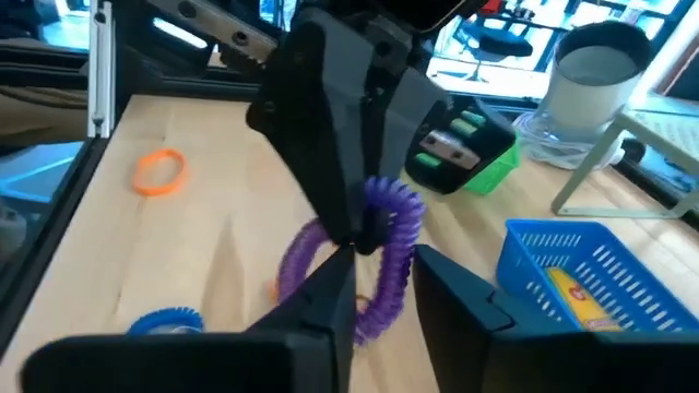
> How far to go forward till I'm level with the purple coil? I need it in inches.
0.3 in.
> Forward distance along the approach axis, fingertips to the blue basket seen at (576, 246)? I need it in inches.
8.2 in.
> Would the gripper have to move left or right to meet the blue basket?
Right.
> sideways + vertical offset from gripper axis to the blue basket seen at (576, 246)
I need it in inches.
Right by 8.0 in; down by 4.4 in.
